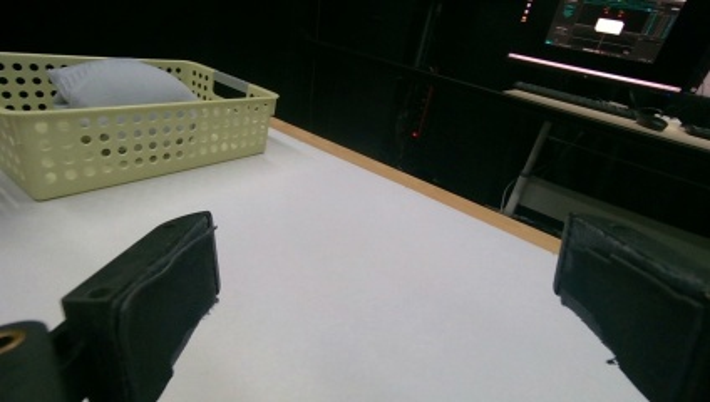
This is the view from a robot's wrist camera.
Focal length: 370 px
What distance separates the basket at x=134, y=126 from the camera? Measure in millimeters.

approximately 353 millimeters

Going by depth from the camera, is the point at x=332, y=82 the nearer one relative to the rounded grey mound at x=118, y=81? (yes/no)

no

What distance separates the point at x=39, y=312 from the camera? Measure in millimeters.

approximately 221 millimeters

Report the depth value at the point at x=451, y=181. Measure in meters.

approximately 2.030 meters

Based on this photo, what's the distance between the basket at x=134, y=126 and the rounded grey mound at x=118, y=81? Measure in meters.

approximately 0.080 meters

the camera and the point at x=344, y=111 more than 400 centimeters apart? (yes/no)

no

